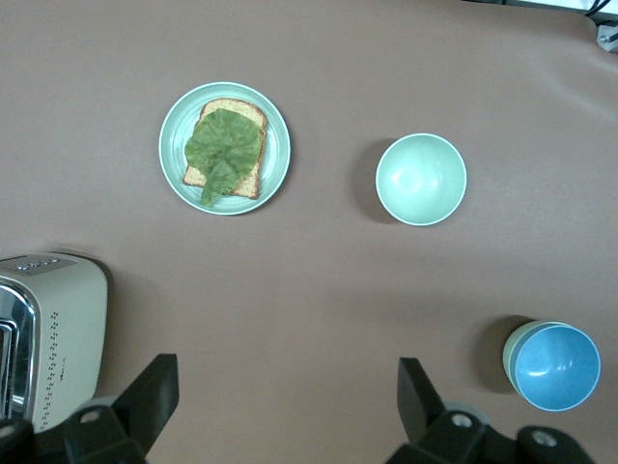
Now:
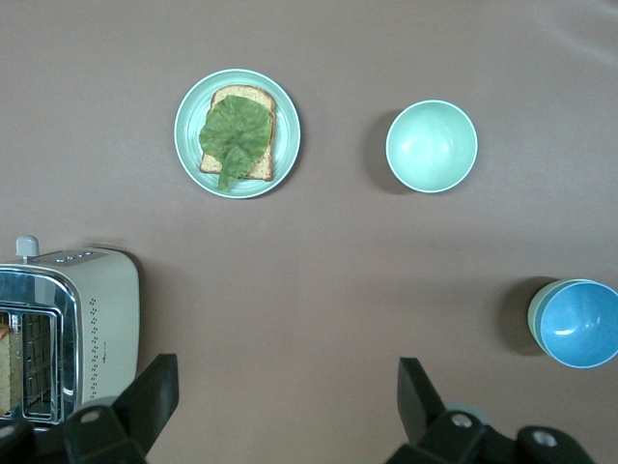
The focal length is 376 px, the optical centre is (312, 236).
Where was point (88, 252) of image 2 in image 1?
[55, 259]
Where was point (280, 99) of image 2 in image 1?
[272, 116]
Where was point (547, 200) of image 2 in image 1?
[528, 241]
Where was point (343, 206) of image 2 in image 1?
[327, 231]
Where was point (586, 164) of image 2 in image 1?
[568, 209]
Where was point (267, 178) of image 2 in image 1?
[253, 196]
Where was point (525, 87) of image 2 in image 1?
[515, 128]
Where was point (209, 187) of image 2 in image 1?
[191, 200]
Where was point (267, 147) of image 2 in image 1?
[255, 165]
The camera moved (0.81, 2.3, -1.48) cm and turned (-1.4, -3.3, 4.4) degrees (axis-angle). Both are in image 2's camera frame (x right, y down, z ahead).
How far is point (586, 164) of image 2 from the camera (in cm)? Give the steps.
In image 1: (568, 209)
Lens distortion: small
With the camera's turn undone = (568, 209) rotated by (1.4, 3.3, -4.4) degrees = (598, 177)
Disparity in y = 177 − 164 = 13 px
Pixels from centre = 177 − 236 = -59 px
Depth = (focal length × move down − pixels from centre × move ahead) / disparity = (376 × 2.3 − (-59) × (-1.48)) / 13 = (864.8 − 87.32) / 13 = 777.48 / 13 = 59.8 cm
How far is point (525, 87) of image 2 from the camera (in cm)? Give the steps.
In image 1: (515, 128)
Lens distortion: small
With the camera's turn undone = (515, 128) rotated by (1.4, 3.3, -4.4) degrees = (536, 97)
Disparity in x = 536 − 525 = 11 px
Pixels from centre = 536 − 312 = 224 px
Depth = (focal length × move right − pixels from centre × move ahead) / disparity = (376 × 0.81 − 224 × (-1.48)) / 11 = (304.56 − (-331.52)) / 11 = 636.08 / 11 = 57.8 cm
